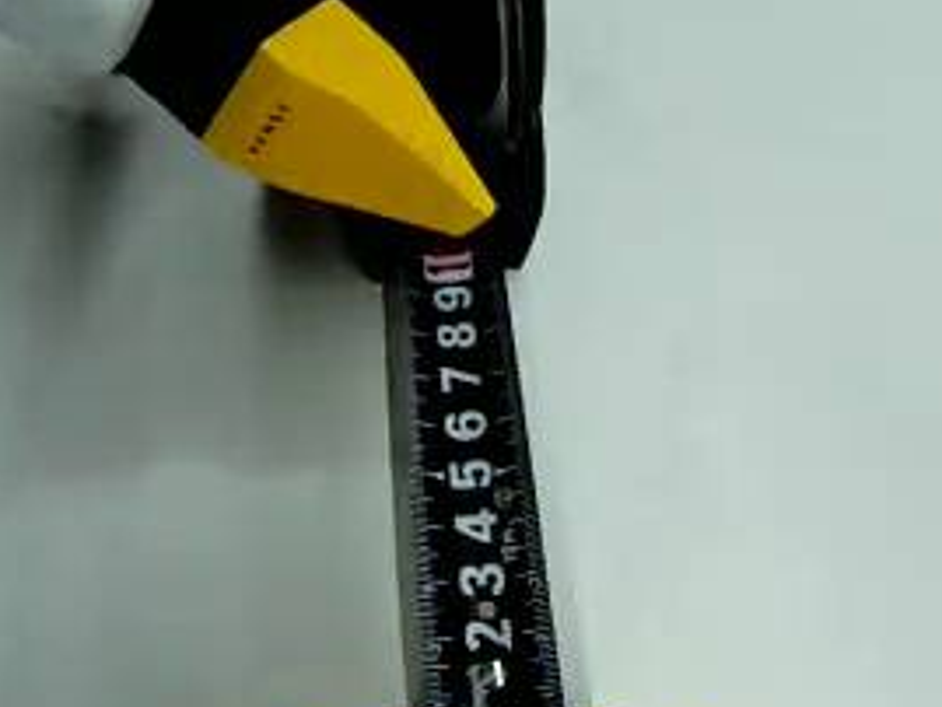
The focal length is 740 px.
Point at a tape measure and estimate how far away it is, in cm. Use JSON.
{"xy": [488, 677], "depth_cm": 10.9}
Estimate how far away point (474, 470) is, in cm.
12.5
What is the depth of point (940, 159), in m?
0.191
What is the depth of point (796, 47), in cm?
21.3
